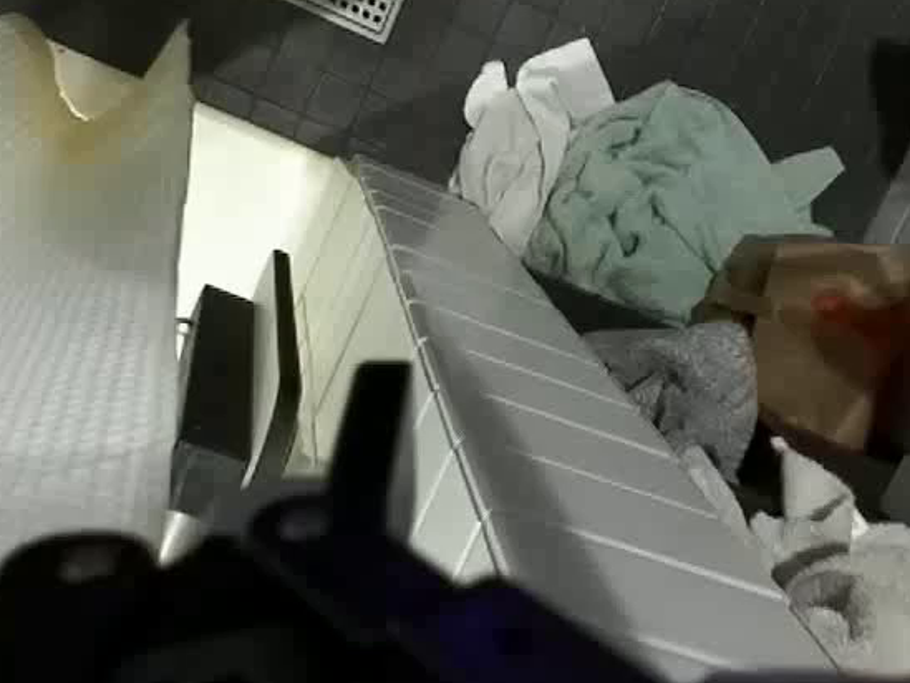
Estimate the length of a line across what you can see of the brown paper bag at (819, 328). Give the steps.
Actual span ≈ 20.7 cm
Edges: (707, 293), (901, 354)
Apparent span = √((901 − 707)² + (354 − 293)²) = 203 px
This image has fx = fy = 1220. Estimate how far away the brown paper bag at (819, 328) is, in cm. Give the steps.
Distance = focal length × actual span / apparent span = 1220 × 20.7 / 203 = 124.4 cm
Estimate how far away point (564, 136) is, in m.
1.305
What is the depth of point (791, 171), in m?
1.372
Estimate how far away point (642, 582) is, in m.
0.452
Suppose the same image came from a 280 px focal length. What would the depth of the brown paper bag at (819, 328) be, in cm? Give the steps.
Distance = focal length × actual span / apparent span = 280 × 20.7 / 203 = 28.6 cm
